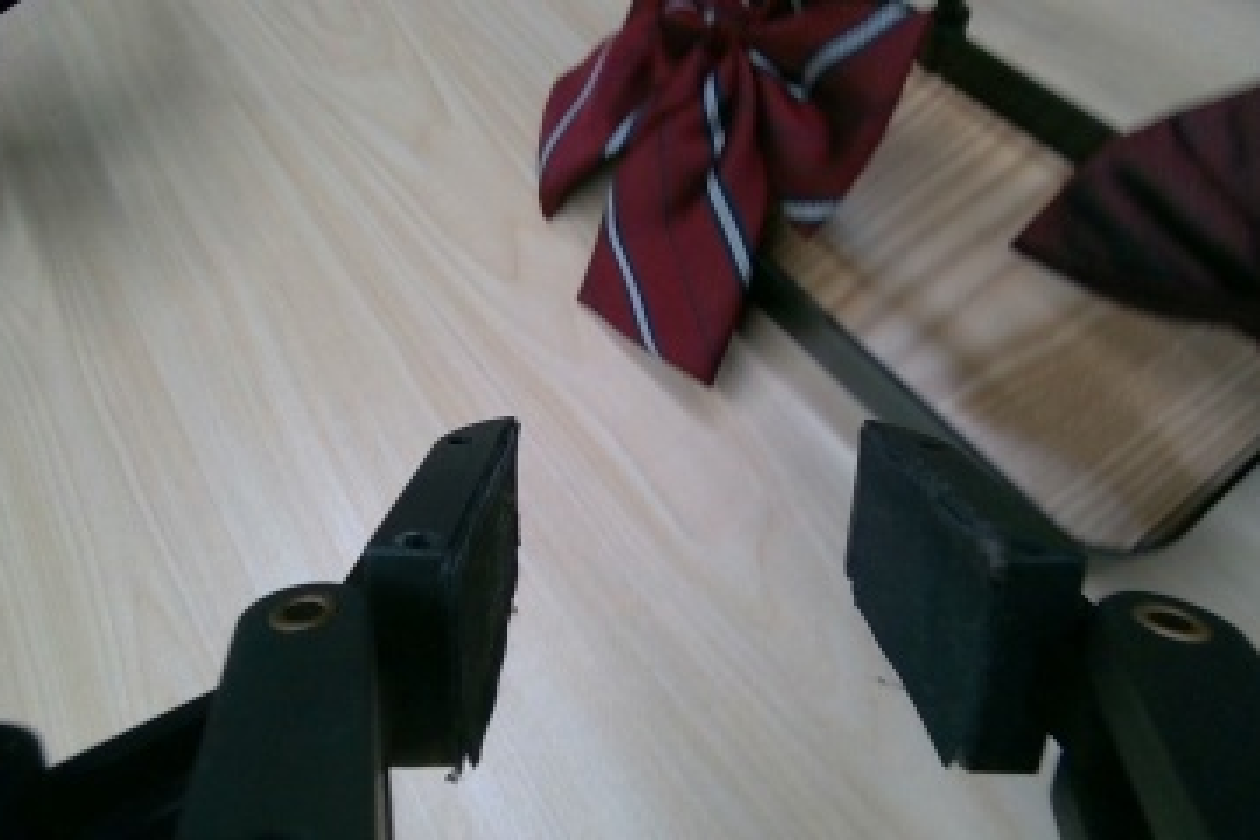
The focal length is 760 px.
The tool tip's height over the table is 0.112 m.
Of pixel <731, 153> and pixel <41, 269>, pixel <731, 153> is higher.
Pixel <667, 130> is 0.039 m above the table.
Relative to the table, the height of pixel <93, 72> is 0.000 m.
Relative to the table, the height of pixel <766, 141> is 0.049 m.
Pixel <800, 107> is 0.057 m above the table.
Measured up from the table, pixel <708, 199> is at 0.039 m.
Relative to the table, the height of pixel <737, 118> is 0.049 m.
